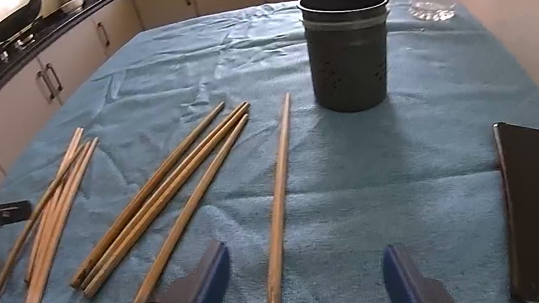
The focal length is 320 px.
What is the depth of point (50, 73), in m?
0.930
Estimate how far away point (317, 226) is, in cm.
21.3
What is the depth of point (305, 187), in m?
0.240
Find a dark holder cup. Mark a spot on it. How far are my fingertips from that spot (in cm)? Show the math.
Where the fingertips would meet: at (307, 253), depth ≈ 12.9 cm
Dark holder cup: at (344, 22), depth ≈ 23.8 cm
Ahead = object depth − fingertip depth = 23.8 − 12.9 = 10.9 cm
Right of the fingertips ≈ 3.0 cm
Down from the fingertips ≈ -14.9 cm
Straight-line distance = √(ahead² + right² + down²) = √(10.9² + 3.0² + (-14.9)²) = 18.7 cm
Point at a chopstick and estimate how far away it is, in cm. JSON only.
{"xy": [277, 226], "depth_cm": 20.9}
